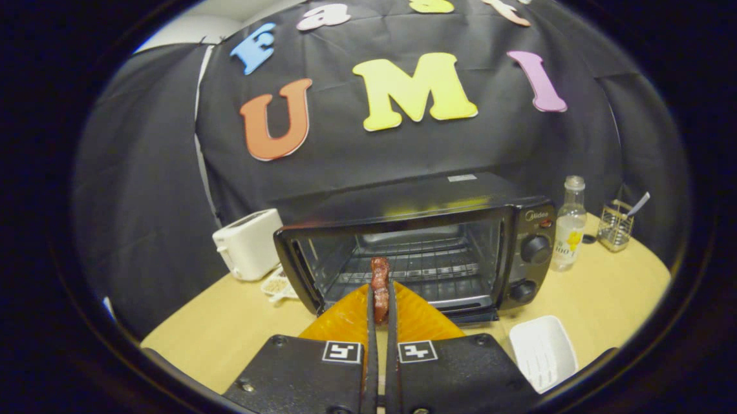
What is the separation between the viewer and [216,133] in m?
0.681

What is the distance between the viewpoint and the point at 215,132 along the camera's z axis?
68.0 centimetres

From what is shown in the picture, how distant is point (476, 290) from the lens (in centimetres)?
25.4

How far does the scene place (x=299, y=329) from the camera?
0.293 meters

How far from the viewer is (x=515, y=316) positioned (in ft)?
0.680

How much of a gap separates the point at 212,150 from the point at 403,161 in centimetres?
83.6

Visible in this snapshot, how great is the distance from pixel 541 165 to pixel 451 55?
19.89 inches

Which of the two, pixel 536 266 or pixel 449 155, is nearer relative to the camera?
pixel 536 266

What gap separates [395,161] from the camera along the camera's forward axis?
60.4 centimetres

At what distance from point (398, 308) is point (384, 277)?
37 millimetres

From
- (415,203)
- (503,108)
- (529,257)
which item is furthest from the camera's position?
(503,108)

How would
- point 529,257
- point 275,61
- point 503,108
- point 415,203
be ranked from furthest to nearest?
point 275,61
point 503,108
point 415,203
point 529,257

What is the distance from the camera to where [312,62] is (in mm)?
544

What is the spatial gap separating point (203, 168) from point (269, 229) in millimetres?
565

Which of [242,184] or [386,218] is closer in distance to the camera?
[386,218]

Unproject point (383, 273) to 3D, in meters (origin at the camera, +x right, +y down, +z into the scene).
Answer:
(0.011, 0.056, 0.146)

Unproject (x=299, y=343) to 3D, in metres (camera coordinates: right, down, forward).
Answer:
(-0.029, 0.062, 0.063)

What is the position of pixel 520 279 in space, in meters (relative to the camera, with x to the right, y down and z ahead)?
(0.189, 0.105, 0.193)

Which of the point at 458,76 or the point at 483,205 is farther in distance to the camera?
the point at 458,76

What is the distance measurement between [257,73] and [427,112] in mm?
701

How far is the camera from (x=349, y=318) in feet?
0.312

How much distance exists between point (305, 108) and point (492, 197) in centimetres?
63.6

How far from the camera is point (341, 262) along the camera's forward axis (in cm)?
38.2
